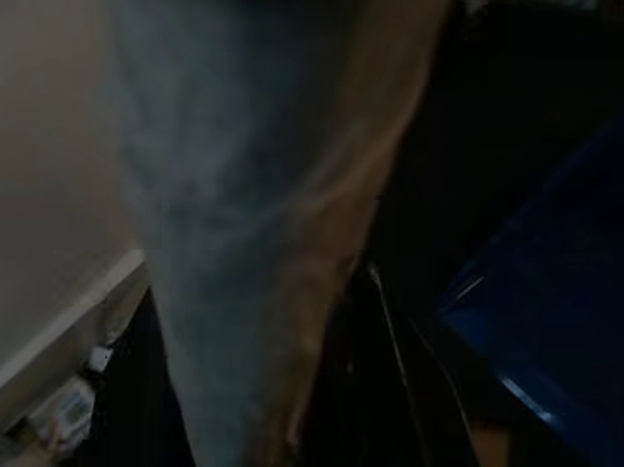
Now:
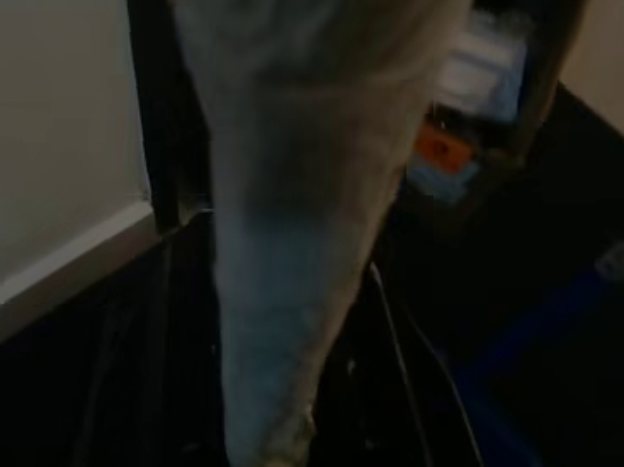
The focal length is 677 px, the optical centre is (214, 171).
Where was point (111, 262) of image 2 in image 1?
hidden
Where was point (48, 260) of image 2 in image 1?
hidden
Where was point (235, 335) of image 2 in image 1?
on the gripper
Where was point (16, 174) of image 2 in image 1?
hidden
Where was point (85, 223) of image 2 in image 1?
hidden
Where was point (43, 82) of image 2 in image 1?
out of view
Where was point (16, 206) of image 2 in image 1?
hidden
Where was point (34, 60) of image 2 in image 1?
out of view
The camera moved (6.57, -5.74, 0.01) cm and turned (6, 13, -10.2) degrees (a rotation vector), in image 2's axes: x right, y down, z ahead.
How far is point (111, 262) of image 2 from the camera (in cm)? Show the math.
Match in image 1: hidden, so can't triangulate
Estimated depth ≈ 70.8 cm
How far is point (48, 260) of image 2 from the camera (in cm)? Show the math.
Match in image 1: hidden, so can't triangulate
Estimated depth ≈ 64.6 cm
